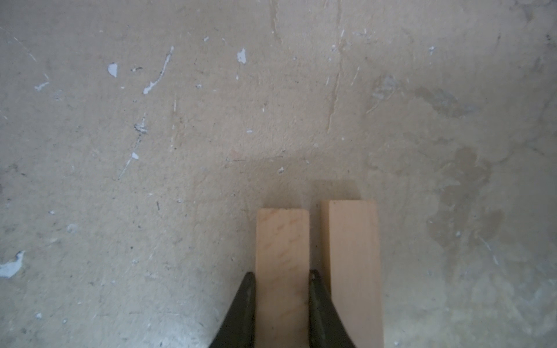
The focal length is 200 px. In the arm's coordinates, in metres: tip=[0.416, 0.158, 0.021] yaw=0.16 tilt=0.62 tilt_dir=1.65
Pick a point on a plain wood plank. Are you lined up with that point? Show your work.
Plain wood plank: at (281, 241)
Spot straight below the gripper: (275, 284)
Error right in the picture ≈ 0.003 m
Error up in the picture ≈ 0.020 m
Picture right, in the arm's axes = (cos(yaw), sin(yaw)) = (cos(0.16), sin(0.16)) = (0.987, 0.159)
Picture up, in the arm's axes = (-sin(yaw), cos(yaw)) = (-0.159, 0.987)
Move = error right · picture right + error up · picture up = 0.003 · (0.987, 0.159) + 0.020 · (-0.159, 0.987) = (0.000, 0.020) m
Goal = tip + move = (0.416, 0.158) + (0.000, 0.020) = (0.416, 0.178) m
Distance to move = √(0.000² + 0.020²) = 0.02000 m
Lined up (within 0.02 m)? 0.02000 ≥ 0.02, so no
